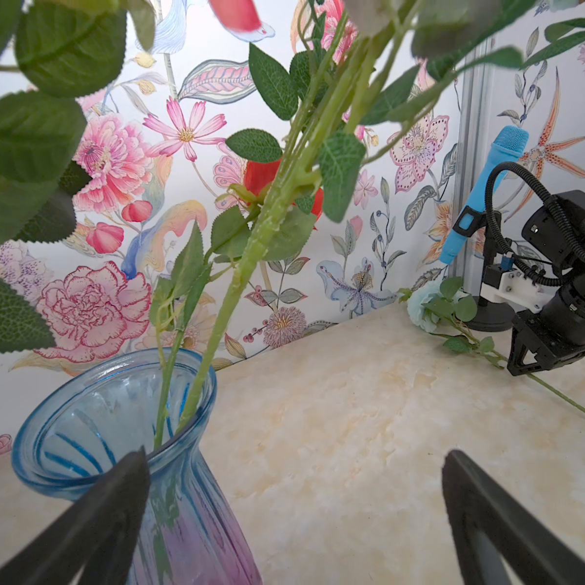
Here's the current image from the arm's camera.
In the left-right direction, the blue vase is displaced from the claw by 12.3 centimeters left.
In the gripper's forward direction, the gap from the tips to the blue vase measures 7.9 centimeters.
